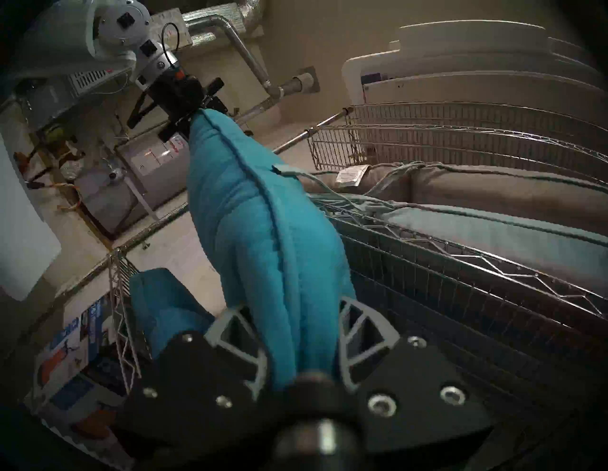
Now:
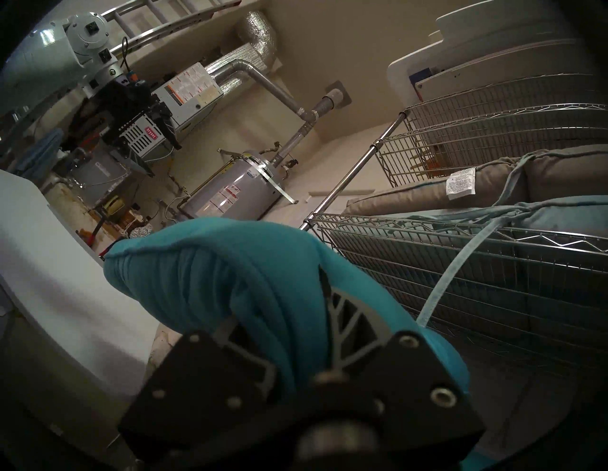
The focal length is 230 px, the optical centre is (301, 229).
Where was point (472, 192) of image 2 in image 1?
[356, 184]
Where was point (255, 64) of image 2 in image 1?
[234, 24]
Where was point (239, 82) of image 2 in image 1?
[212, 37]
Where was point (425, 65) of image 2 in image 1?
[377, 69]
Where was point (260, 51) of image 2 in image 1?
[244, 14]
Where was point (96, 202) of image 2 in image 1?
[39, 126]
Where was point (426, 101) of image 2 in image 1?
[369, 103]
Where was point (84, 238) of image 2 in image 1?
[18, 162]
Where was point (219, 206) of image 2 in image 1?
[157, 157]
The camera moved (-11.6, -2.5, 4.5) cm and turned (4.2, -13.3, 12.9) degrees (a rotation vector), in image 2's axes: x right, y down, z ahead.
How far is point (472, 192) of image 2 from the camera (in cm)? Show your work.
In image 1: (356, 184)
Lens distortion: too large to triangulate
Estimated depth ~ 37.9 cm
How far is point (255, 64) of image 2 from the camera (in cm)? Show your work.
In image 1: (234, 24)
Lens distortion: too large to triangulate
Estimated depth ~ 218.3 cm
